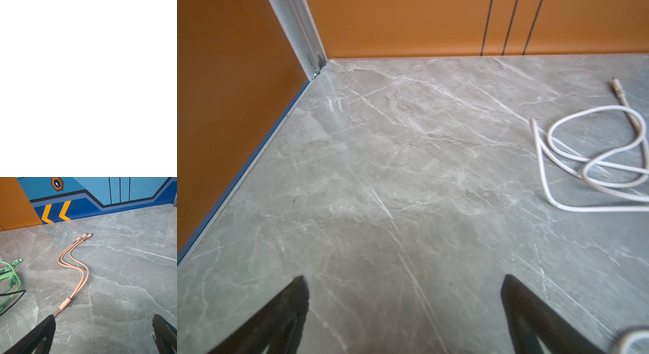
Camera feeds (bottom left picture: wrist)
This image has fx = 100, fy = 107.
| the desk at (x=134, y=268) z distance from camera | 193 millimetres |
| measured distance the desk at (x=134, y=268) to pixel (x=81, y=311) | 125 millimetres |
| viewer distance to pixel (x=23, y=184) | 394 millimetres |
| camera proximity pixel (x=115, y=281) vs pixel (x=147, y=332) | pixel (x=147, y=332) |
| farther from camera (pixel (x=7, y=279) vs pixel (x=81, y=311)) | pixel (x=7, y=279) |
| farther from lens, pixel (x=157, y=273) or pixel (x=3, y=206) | pixel (x=3, y=206) |
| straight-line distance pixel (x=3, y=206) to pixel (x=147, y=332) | 629 millimetres |
